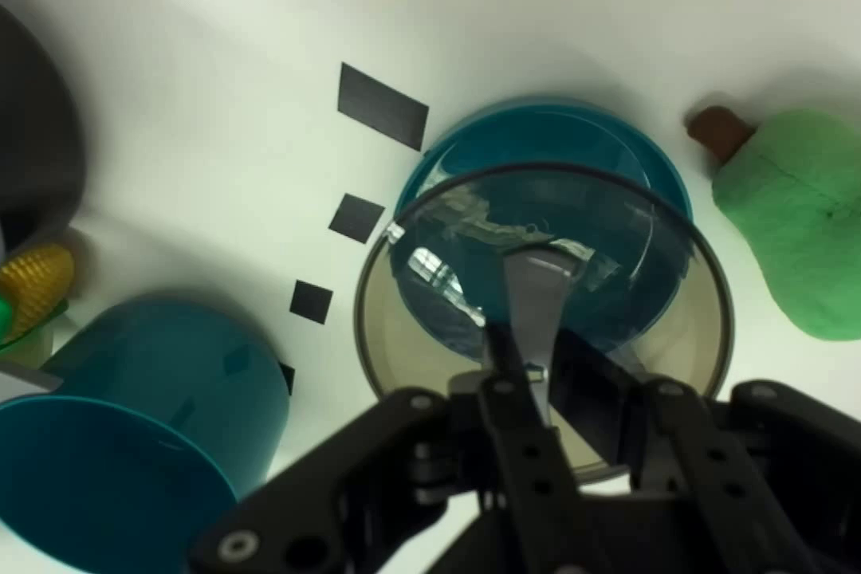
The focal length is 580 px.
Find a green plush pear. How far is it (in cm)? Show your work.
Pixel: (827, 230)
Endpoints: (821, 112), (821, 338)
Span in the image = 338 - 112 = 226 px
Real span ≈ 7.8 cm
Depth = focal length · real span / span in the image = 580 · 7.8 / 226 = 20.0 cm
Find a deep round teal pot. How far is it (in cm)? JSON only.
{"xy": [209, 366], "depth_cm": 25.4}
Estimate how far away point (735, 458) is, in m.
0.10
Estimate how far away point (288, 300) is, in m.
0.28
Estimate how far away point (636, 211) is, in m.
0.16
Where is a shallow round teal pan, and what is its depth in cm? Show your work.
Pixel: (567, 136)
Endpoints: (423, 155), (667, 156)
Span in the image = √((667 - 423)² + (156 - 155)²) = 244 px
Real span ≈ 8.6 cm
Depth = focal length · real span / span in the image = 580 · 8.6 / 244 = 20.4 cm
